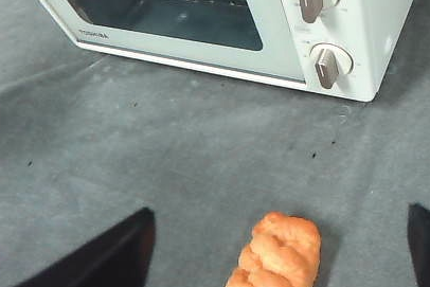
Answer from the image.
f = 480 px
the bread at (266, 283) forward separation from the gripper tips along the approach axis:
16.2 cm
